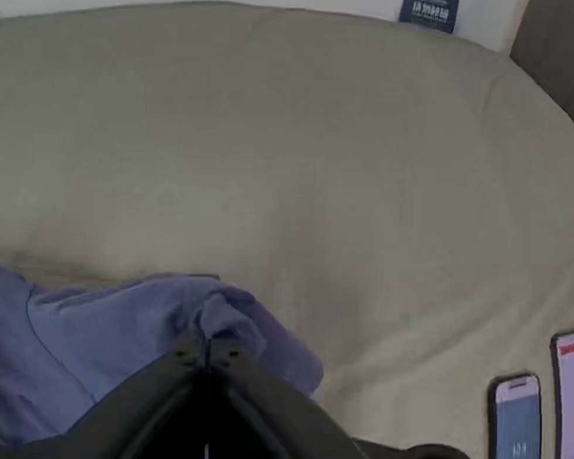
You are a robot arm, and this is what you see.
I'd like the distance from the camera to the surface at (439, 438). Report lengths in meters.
Roughly 0.257 m from the viewpoint.
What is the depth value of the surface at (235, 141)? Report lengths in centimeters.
Approximately 42.2 cm.
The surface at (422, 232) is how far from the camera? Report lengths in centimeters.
It's roughly 37.5 cm from the lens.
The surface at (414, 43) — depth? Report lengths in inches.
27.7 in or so.
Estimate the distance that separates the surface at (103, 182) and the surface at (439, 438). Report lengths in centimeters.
About 45.4 cm.
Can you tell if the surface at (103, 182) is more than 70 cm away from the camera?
nope
